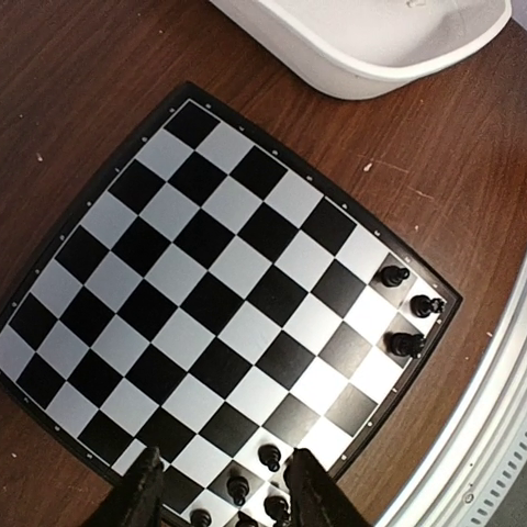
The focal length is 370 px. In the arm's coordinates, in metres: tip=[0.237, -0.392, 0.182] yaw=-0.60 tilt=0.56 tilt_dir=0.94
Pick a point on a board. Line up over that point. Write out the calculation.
Board: at (208, 315)
Where the gripper would land: (222, 382)
Error right in the picture ≈ -0.010 m
Error up in the picture ≈ 0.046 m
Picture right, in the arm's axes = (cos(yaw), sin(yaw)) = (cos(-0.60), sin(-0.60)) = (0.825, -0.565)
Picture up, in the arm's axes = (-sin(yaw), cos(yaw)) = (0.565, 0.825)
Move = error right × picture right + error up × picture up = -0.010 × (0.825, -0.565) + 0.046 × (0.565, 0.825) = (0.018, 0.044) m
Goal = tip + move = (0.237, -0.392) + (0.018, 0.044) = (0.255, -0.348) m
Length of the move = √(0.018² + 0.044²) = 0.048 m
Lined up already (within 0.02 m)? 0.048 ≥ 0.02, so no
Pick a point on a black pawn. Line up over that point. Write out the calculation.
Black pawn: at (393, 275)
Where the gripper would land: (222, 382)
Error right in the picture ≈ 0.124 m
Error up in the picture ≈ 0.074 m
Picture right, in the arm's axes = (cos(yaw), sin(yaw)) = (cos(-0.60), sin(-0.60)) = (0.825, -0.565)
Picture up, in the arm's axes = (-sin(yaw), cos(yaw)) = (0.565, 0.825)
Move = error right × picture right + error up × picture up = 0.124 × (0.825, -0.565) + 0.074 × (0.565, 0.825) = (0.144, -0.009) m
Goal = tip + move = (0.237, -0.392) + (0.144, -0.009) = (0.381, -0.401) m
Length of the move = √(0.144² + (-0.009)²) = 0.144 m
Lined up already (within 0.02 m)? 0.144 ≥ 0.02, so no
